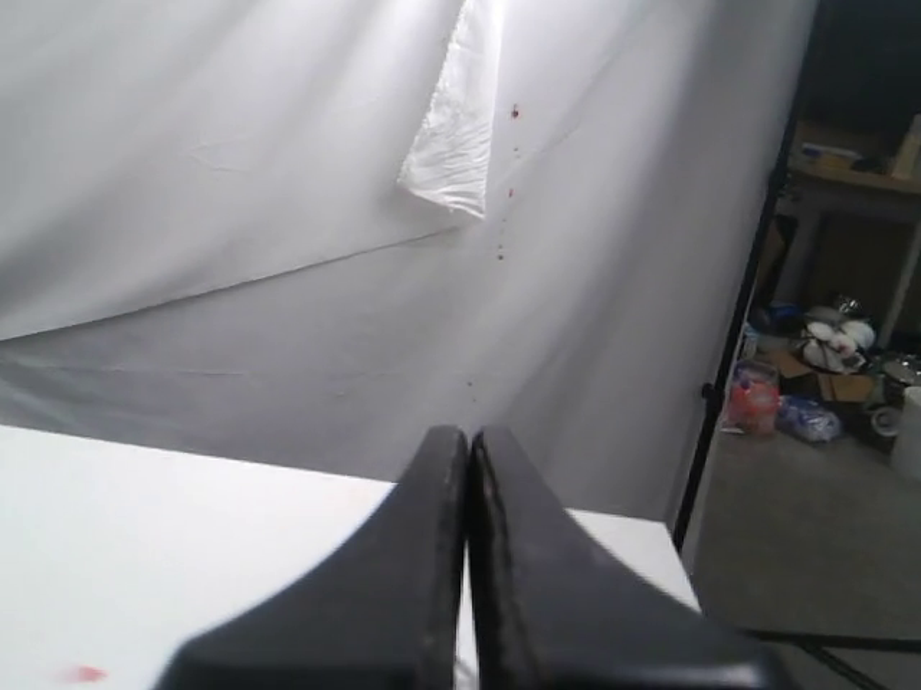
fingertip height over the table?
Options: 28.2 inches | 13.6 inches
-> 13.6 inches
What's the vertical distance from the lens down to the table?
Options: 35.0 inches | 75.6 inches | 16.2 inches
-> 16.2 inches
